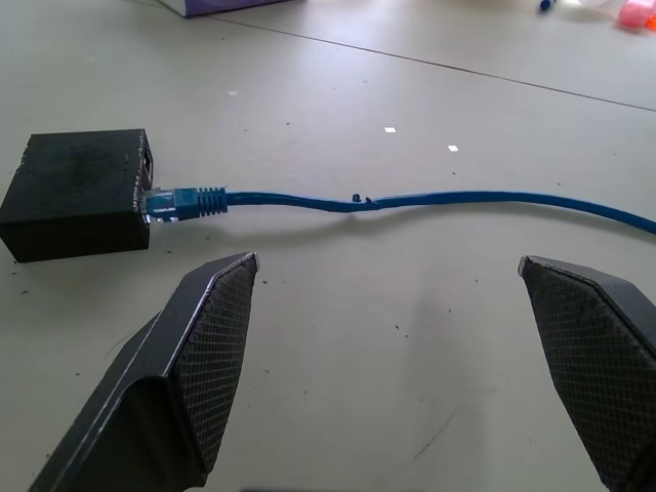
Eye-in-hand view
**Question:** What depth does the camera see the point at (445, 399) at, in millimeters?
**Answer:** 121

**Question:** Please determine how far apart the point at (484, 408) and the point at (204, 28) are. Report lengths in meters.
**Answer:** 0.305

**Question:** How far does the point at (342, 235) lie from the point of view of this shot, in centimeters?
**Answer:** 16.1

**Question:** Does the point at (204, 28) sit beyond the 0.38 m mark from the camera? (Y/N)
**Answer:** N

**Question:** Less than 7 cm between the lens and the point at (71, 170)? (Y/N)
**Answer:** N

